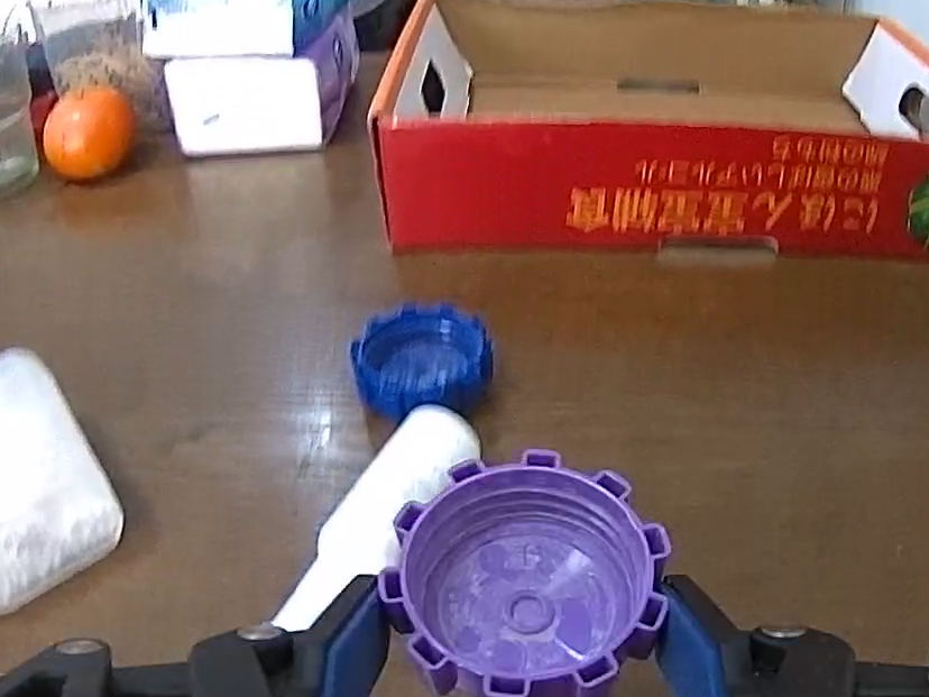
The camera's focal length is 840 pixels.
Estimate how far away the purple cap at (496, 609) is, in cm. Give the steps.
Physical size ≈ 4.9 cm
Endpoints: (421, 668), (629, 506)
Size in the image = √((629 − 421)² + (668 − 506)²) = 264 px
Depth = focal length × physical size ÷ size in the image = 840 × 4.9 ÷ 264 = 15.6 cm
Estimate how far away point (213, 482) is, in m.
0.293
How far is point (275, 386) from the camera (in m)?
0.333
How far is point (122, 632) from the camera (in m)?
0.242
